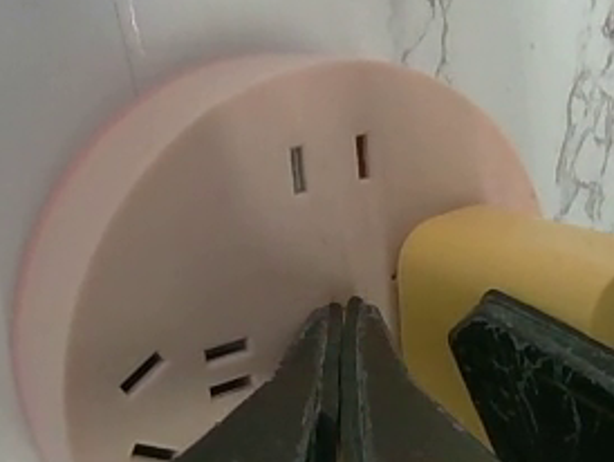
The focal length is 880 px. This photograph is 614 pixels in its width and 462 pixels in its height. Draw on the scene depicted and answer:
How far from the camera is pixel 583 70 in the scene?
25.1 centimetres

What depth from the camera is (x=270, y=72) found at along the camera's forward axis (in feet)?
0.460

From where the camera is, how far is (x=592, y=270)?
0.408 feet

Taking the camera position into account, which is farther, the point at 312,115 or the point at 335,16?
the point at 335,16

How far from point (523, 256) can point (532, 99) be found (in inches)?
4.44

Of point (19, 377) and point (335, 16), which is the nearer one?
point (19, 377)

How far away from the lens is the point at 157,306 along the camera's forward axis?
13.5 centimetres

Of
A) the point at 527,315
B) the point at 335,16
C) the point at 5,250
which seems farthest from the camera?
the point at 335,16

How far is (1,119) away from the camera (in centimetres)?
14.4

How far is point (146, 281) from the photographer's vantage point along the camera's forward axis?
13.3 centimetres

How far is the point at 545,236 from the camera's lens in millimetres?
138

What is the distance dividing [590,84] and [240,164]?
15.3 cm

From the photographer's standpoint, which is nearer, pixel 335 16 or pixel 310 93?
pixel 310 93

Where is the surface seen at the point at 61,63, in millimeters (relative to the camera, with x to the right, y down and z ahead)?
(-41, -28, 149)

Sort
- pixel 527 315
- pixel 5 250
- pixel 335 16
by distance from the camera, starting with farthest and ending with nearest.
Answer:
pixel 335 16 → pixel 5 250 → pixel 527 315

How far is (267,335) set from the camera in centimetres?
14.7

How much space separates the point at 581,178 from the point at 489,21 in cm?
6.5

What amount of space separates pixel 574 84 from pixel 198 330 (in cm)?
15.5

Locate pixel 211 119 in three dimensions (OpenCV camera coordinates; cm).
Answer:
(-1.4, -1.7, 13.4)

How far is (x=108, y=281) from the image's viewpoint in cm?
12.9

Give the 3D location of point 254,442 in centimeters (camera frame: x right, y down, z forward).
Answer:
(-0.5, 2.2, 9.0)
